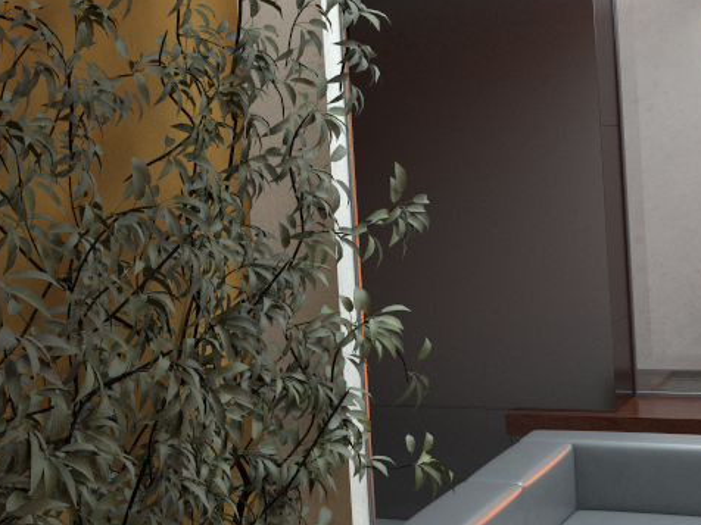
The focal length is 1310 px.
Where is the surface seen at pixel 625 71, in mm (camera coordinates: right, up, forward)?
(1385, 975, 6804)

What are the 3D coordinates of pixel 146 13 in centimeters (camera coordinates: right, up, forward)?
(-49, 60, 311)

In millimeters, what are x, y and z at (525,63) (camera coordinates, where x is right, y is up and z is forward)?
(848, 976, 6506)

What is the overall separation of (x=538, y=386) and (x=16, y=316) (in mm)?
4336

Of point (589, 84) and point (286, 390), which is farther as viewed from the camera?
point (589, 84)

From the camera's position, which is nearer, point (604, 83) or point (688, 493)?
point (688, 493)

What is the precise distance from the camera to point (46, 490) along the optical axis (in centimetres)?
186

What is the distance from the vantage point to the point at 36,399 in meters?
1.97

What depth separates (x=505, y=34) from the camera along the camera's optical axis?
653 cm

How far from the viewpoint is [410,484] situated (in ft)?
22.7

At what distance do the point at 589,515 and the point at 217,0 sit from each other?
292cm

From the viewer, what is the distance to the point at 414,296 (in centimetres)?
683

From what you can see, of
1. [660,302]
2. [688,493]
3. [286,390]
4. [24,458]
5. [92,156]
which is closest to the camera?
[24,458]

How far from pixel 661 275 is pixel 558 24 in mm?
1396

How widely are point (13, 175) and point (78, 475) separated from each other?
1.85 feet

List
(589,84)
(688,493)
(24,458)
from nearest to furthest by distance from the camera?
(24,458), (688,493), (589,84)

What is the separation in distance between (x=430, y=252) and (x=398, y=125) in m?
0.67

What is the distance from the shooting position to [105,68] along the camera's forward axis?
2.93 meters

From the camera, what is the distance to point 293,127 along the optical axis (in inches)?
138

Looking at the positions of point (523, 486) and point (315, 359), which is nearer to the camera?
point (315, 359)

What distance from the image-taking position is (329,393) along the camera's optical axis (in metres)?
3.15

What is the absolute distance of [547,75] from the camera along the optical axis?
6470 millimetres

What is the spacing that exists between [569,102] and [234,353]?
3.86 metres
